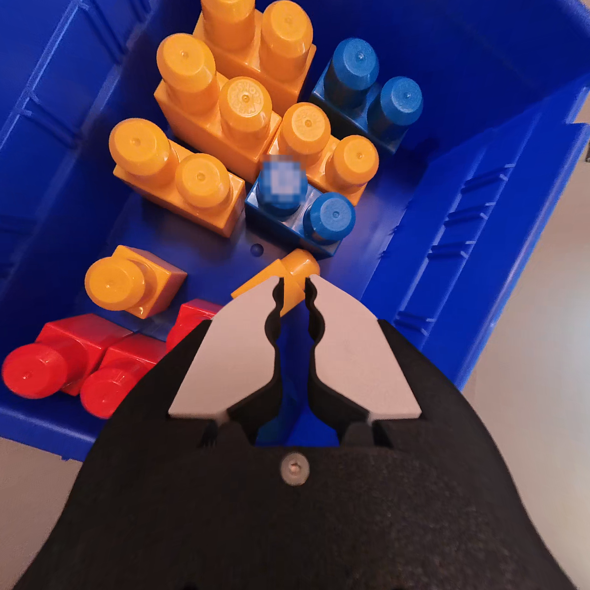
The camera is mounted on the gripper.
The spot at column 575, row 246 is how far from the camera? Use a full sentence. Seen from the camera, the spot at column 575, row 246 lies at a depth of 252 mm.
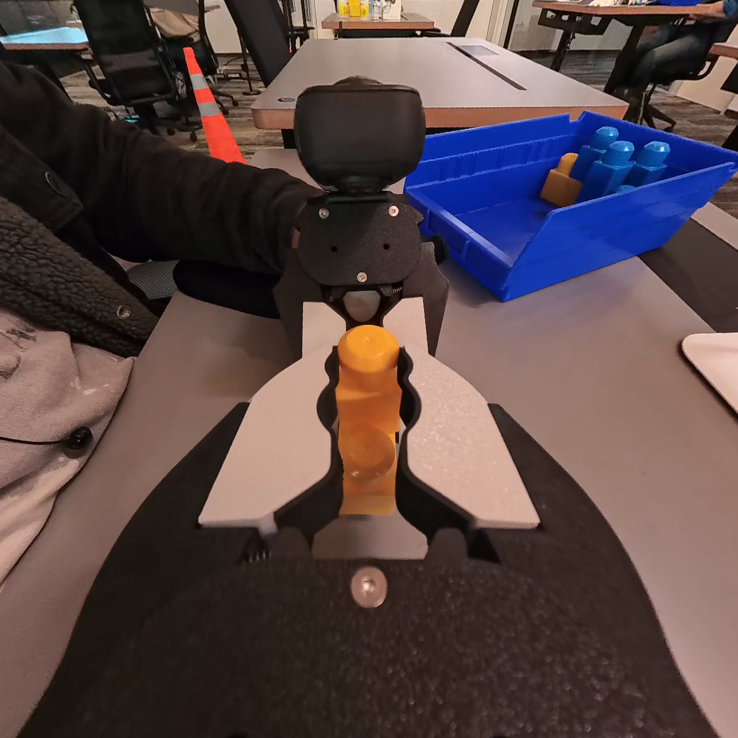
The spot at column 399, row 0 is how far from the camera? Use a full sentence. Seen from the camera, the spot at column 399, row 0 lies at a depth of 2165 mm.
